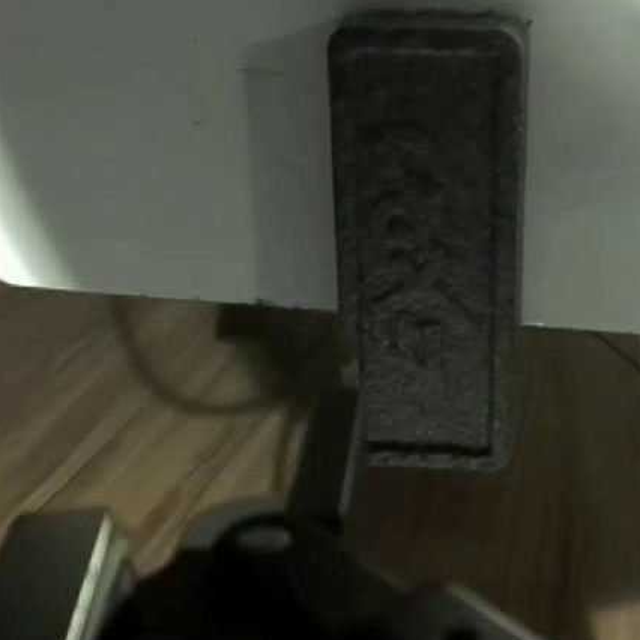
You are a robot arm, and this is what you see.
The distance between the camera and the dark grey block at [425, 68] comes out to 27.8 cm.
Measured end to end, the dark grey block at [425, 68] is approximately 12.7 cm.
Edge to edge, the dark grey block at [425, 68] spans 4.9 cm.
